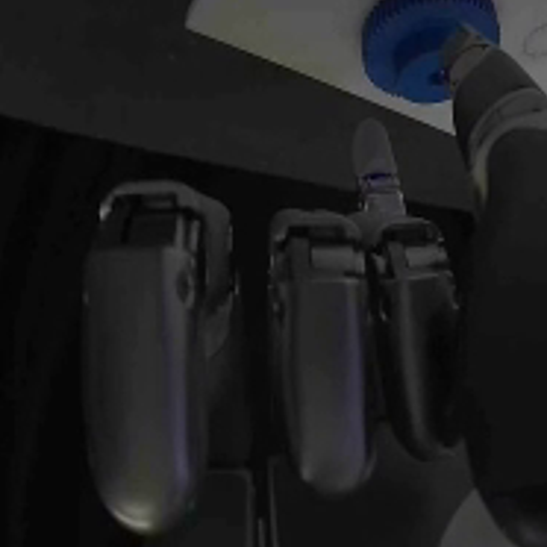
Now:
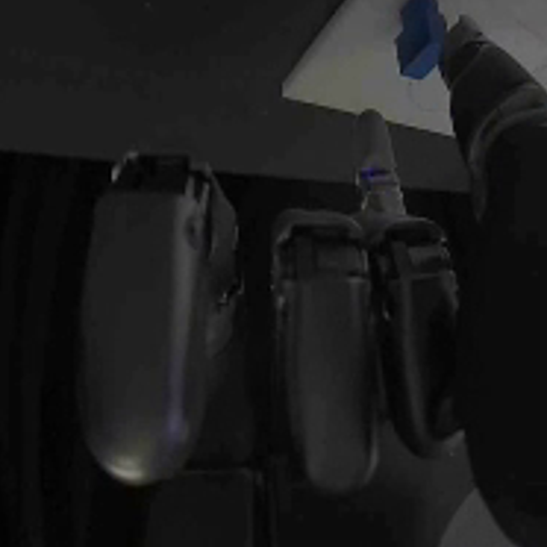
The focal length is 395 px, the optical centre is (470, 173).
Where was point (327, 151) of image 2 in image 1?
[262, 131]
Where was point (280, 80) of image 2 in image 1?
[186, 9]
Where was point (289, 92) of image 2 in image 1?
[196, 25]
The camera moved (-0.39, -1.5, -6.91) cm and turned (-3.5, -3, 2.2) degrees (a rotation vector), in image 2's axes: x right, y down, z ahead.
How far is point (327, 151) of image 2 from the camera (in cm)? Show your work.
In image 1: (262, 131)
Lens distortion: too large to triangulate
Depth by eye ≈ 28.4 cm
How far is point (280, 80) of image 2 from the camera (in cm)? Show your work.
In image 1: (186, 9)
Lens distortion: too large to triangulate
Depth by eye ≈ 19.8 cm
